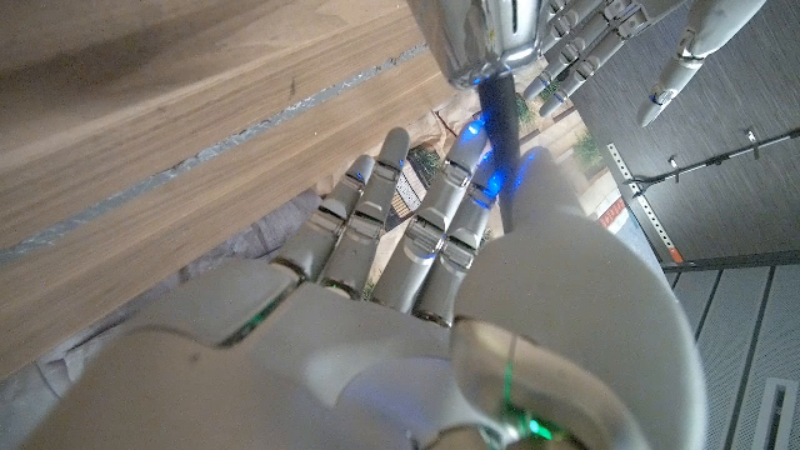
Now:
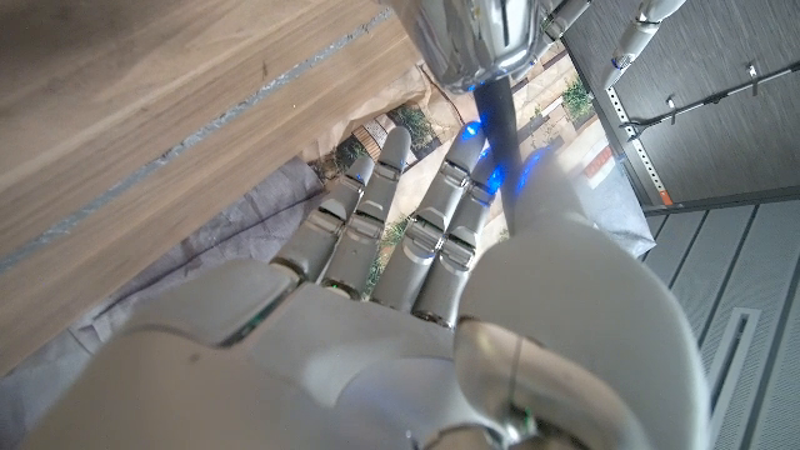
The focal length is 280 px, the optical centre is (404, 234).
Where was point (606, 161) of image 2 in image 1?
[620, 213]
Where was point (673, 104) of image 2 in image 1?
[675, 164]
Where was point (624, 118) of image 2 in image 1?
[628, 175]
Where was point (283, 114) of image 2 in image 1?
[303, 140]
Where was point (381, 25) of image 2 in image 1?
[408, 62]
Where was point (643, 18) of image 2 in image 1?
[686, 53]
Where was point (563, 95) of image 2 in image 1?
[573, 147]
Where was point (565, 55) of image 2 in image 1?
[574, 111]
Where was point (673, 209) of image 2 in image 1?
[684, 267]
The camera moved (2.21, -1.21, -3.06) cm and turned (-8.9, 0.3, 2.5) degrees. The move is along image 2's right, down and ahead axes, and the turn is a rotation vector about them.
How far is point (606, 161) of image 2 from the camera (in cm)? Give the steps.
Match in image 1: (620, 213)
Lens distortion: small
Without the rotation = (620, 213) rotated by (8.9, -0.3, -2.5) degrees = (621, 159)
Parallax in x = 621 - 606 = 15 px
Pixels from centre = 621 - 404 = 217 px
Depth = (focal length * move right - pixels from centre * move ahead) / parallax = (280 * 2.21 - 217 * (-3.06)) / 15 = (618.8 - (-664.02)) / 15 = 1282.82 / 15 = 85.5 cm
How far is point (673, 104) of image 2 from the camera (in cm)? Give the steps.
Match in image 1: (675, 164)
Lens distortion: small, but non-square pixels can throw off triangulation
Estimated depth ≈ 144.0 cm
